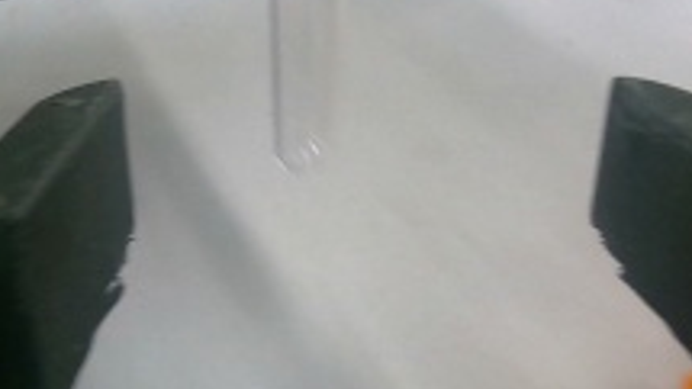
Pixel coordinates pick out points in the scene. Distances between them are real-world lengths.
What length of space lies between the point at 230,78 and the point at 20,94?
9.0 centimetres

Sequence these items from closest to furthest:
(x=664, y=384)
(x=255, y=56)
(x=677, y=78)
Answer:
(x=664, y=384) → (x=677, y=78) → (x=255, y=56)

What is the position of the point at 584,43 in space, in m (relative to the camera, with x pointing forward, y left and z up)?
(0.260, -0.088, 0.056)

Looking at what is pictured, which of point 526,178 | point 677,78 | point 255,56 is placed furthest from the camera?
point 255,56

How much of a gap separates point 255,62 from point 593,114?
0.420ft

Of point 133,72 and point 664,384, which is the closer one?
point 664,384

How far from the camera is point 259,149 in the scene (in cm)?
24.5

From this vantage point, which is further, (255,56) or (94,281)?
(255,56)

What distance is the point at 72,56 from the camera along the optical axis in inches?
11.63

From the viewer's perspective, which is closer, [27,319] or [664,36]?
[27,319]

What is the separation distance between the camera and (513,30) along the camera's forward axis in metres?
0.27

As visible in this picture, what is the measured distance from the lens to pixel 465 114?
243 millimetres

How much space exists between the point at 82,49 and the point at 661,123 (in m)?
0.27

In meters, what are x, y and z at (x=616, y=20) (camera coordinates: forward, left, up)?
(0.267, -0.103, 0.067)

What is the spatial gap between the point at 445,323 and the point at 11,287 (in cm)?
13.9

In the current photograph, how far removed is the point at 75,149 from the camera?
82 millimetres

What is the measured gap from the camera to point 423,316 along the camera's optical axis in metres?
0.20

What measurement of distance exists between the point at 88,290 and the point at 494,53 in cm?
20.7

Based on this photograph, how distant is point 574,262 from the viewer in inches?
7.89

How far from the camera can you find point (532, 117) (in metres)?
0.24

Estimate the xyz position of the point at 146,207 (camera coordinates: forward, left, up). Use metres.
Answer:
(0.234, 0.067, -0.004)

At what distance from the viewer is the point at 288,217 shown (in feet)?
0.73
